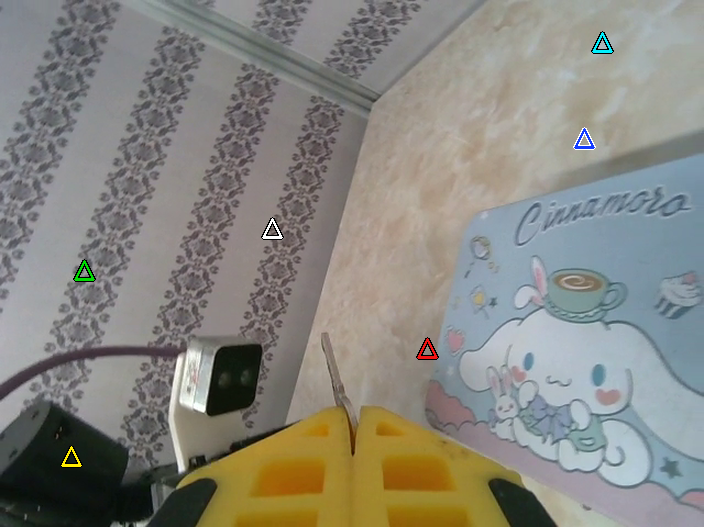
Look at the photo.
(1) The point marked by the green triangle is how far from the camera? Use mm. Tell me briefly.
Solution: Approximately 657 millimeters.
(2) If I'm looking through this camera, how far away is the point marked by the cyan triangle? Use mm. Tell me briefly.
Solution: It's about 313 millimeters away.
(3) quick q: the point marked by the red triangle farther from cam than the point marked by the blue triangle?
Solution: yes
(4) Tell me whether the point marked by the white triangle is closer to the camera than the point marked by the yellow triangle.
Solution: no
